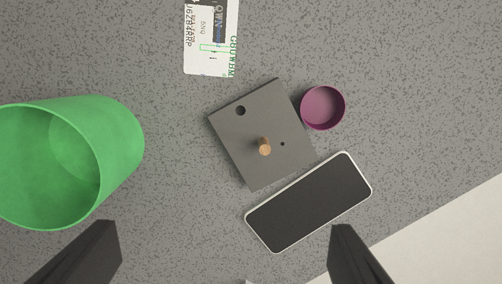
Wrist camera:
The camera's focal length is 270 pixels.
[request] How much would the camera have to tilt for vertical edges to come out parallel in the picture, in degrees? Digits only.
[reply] 75
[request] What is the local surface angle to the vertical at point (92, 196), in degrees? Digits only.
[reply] 1
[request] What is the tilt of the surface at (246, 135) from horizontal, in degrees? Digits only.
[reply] 0
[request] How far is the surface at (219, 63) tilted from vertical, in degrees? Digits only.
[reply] 90
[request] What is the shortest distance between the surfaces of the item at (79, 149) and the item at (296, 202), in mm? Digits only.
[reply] 139
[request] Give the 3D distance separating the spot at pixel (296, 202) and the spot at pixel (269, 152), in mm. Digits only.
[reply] 99
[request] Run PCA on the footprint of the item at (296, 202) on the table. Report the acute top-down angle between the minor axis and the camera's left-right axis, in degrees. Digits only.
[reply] 56
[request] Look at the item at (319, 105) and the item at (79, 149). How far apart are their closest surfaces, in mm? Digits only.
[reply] 175
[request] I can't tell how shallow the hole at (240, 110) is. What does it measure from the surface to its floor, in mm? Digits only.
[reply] 18
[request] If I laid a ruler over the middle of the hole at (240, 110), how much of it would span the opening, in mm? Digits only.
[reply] 11
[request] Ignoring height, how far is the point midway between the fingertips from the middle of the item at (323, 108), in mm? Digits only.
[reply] 87
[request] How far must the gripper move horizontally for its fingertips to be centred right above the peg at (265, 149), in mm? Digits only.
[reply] 30
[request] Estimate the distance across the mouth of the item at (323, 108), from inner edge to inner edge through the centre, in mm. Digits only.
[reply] 45
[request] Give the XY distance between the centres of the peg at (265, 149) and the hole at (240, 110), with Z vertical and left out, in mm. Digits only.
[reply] 41
